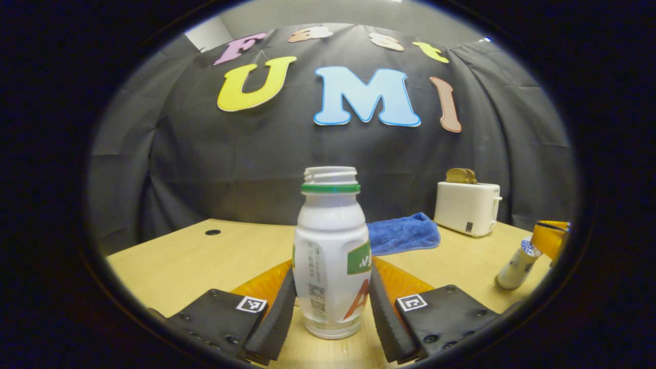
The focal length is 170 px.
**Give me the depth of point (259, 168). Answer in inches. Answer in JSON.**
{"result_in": 19}

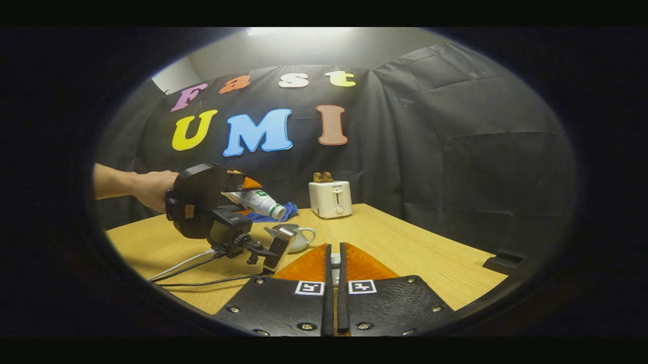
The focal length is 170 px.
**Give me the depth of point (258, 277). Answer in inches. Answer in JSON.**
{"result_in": 3}

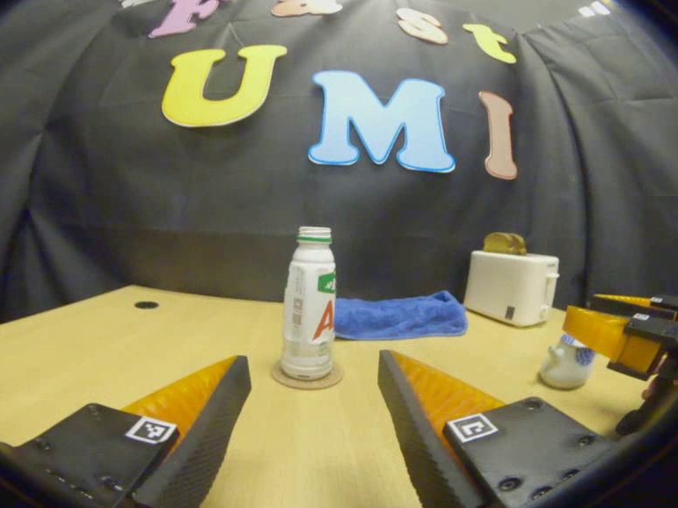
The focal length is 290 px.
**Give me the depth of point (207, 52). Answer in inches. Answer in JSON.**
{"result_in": 20}

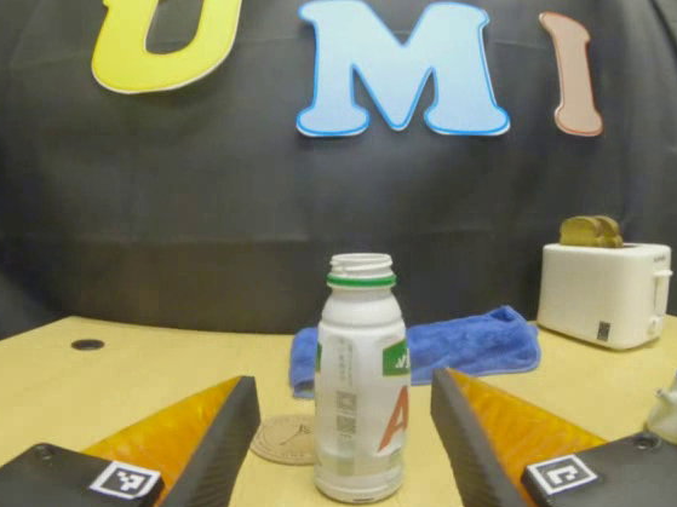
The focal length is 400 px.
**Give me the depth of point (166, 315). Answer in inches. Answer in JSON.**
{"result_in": 23}

